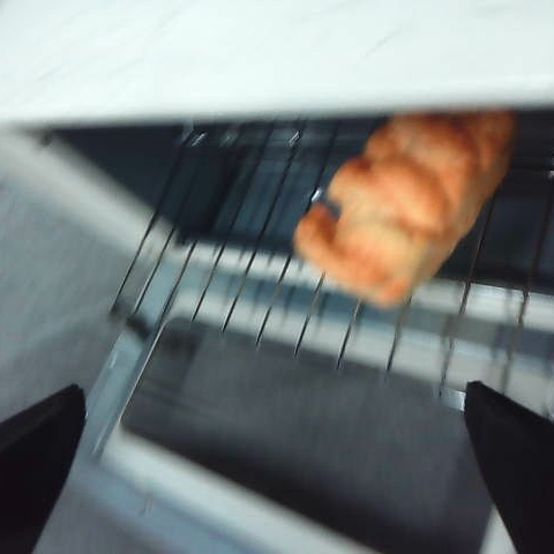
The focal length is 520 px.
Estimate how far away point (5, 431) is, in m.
0.097
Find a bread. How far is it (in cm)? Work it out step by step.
Position in the image: (409, 196)
Opposite edges: (364, 151), (466, 232)
Size in pixels = sqrt((466 - 364)^2 + (232 - 151)^2) = 130 px
Actual size ≈ 5.4 cm
Distance from the camera = focal length * actual size / size in pixels = 520 * 5.4 / 130 = 21.6 cm
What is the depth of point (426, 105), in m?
0.118
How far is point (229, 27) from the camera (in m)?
0.161
